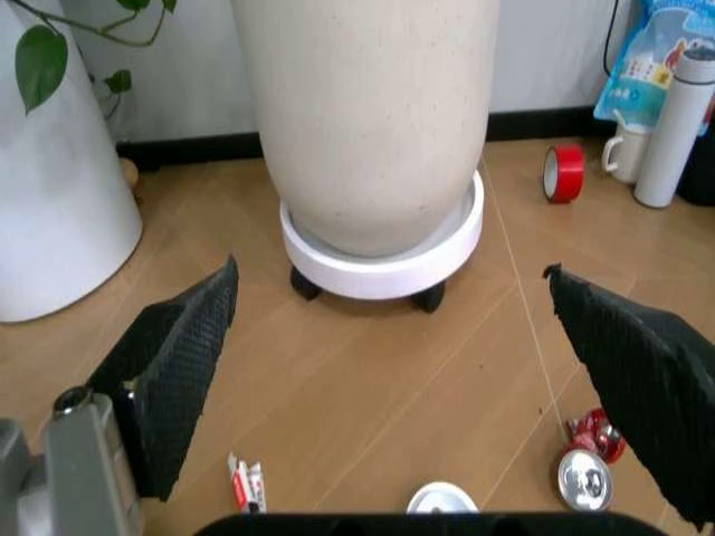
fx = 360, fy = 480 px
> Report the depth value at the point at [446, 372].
573 mm.
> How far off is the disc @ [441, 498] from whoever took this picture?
448 mm.
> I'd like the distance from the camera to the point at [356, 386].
574 mm.
